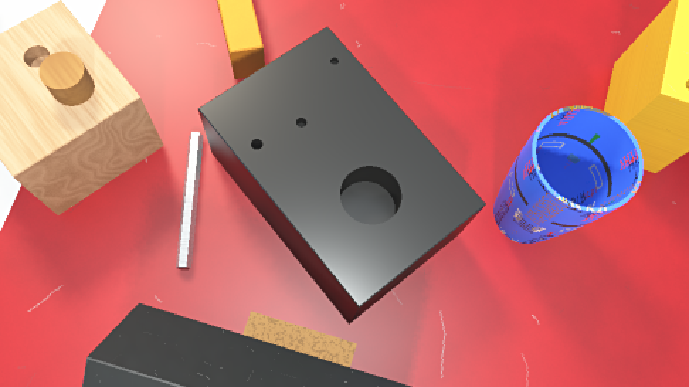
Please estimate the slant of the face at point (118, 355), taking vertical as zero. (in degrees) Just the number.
38
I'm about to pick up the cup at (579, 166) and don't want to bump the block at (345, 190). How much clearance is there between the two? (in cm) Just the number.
1.7
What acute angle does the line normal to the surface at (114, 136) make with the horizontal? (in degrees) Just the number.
0
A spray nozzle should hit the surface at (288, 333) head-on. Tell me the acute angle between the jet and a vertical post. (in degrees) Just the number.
0
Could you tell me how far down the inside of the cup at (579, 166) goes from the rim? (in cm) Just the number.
7.9
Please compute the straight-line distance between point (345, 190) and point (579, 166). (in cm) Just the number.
12.2
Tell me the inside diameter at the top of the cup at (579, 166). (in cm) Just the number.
4.8
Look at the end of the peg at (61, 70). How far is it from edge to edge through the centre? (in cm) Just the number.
1.9
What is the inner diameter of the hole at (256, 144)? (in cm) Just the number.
0.6
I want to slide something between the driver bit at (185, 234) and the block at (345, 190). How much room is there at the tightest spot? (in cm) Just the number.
0.5
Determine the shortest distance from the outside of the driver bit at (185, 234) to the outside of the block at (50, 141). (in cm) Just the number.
1.4
